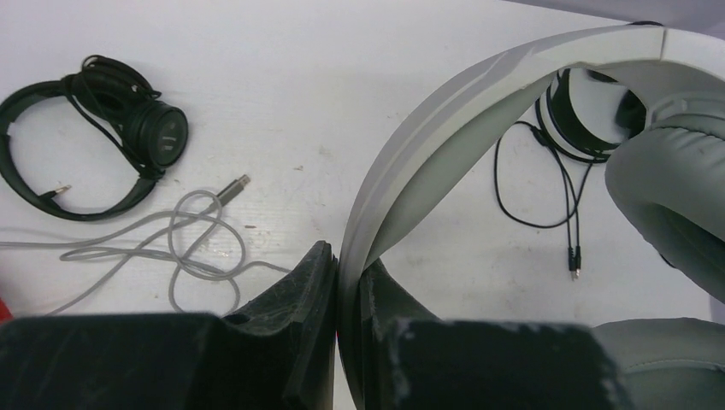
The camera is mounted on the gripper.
<question>Could you work out the distance between the spot at pixel <242, 238> and the spot at pixel <651, 313>, in mm?</question>
<answer>607</answer>
<question>Could you work out the distance between the spot at pixel <38, 49> and the spot at pixel <329, 303>, in mm?</question>
<answer>506</answer>
<question>Could you work out the distance between the spot at pixel <444, 161> and the spot at pixel <633, 79>, in mm?</question>
<answer>69</answer>
<question>I'm trying to figure out how much farther back the spot at pixel <242, 238> is than the spot at pixel <633, 79>. Any idea, in mm?</question>
<answer>313</answer>
